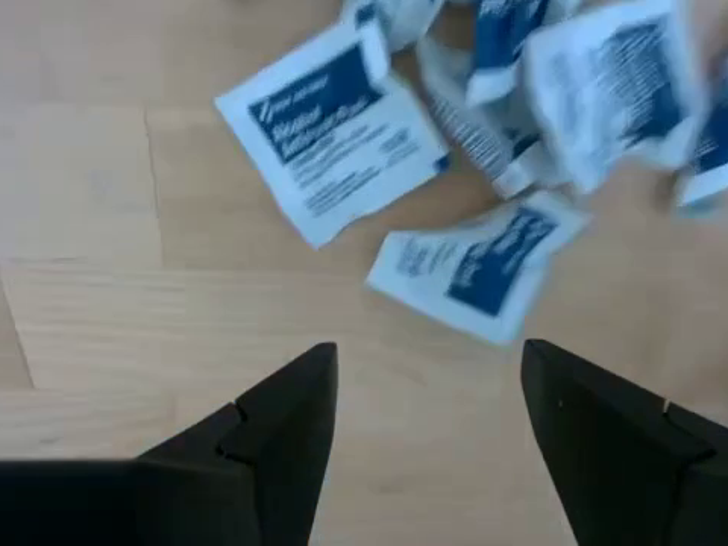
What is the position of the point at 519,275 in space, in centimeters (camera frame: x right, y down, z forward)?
(4.8, 0.1, 15.0)

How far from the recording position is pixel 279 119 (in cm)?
13.3

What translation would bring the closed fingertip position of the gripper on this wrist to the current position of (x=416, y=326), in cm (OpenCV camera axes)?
(0.2, -0.2, 5.1)

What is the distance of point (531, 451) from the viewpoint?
0.594ft

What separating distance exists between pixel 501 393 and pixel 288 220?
95mm

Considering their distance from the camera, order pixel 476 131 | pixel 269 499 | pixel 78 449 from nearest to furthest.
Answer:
1. pixel 269 499
2. pixel 476 131
3. pixel 78 449

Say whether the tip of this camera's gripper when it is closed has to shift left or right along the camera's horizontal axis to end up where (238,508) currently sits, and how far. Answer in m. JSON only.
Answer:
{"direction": "left", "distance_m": 0.028}

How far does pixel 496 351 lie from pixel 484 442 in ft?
0.130

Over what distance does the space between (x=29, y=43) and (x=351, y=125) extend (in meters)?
0.084

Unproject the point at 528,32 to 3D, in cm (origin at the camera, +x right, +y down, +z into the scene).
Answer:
(3.9, -5.8, 11.6)

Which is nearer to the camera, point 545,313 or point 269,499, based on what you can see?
point 269,499

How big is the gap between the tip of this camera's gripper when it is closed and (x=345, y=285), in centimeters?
5.2

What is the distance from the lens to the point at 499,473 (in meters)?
0.185

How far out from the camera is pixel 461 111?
12.6 centimetres

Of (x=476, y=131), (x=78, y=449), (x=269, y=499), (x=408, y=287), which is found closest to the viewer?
(x=269, y=499)

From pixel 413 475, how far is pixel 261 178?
0.123 m

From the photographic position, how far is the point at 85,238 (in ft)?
0.484

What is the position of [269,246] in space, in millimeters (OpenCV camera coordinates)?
(-28, -8, 148)

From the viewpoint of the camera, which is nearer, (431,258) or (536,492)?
(431,258)

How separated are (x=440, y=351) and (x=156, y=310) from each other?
0.092 metres

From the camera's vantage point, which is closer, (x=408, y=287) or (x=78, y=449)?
(x=408, y=287)

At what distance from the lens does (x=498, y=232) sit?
144 millimetres

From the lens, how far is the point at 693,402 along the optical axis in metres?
0.173

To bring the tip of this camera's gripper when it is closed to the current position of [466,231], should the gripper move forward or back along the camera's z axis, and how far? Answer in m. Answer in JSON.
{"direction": "forward", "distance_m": 0.035}

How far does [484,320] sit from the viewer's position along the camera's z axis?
15.6 centimetres

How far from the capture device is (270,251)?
149mm

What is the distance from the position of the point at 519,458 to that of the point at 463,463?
0.070 feet
